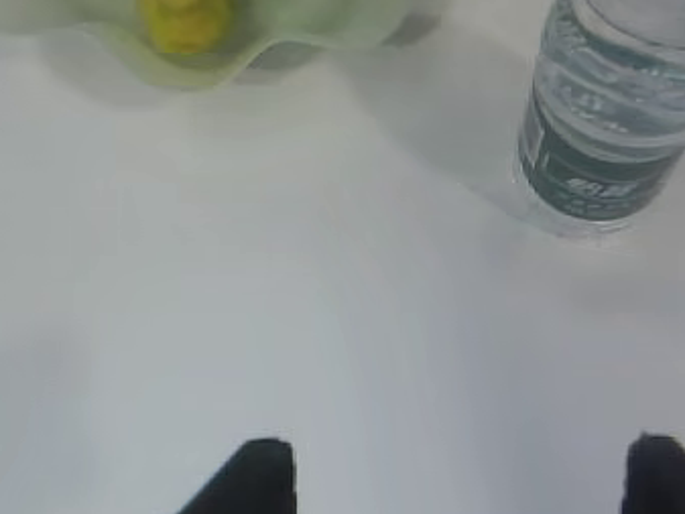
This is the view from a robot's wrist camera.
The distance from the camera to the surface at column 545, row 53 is 303 mm.
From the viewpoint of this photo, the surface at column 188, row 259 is 398 mm away.
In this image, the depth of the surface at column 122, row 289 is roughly 396 mm.
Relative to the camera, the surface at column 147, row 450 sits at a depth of 375 mm.
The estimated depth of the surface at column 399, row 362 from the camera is 379 mm.
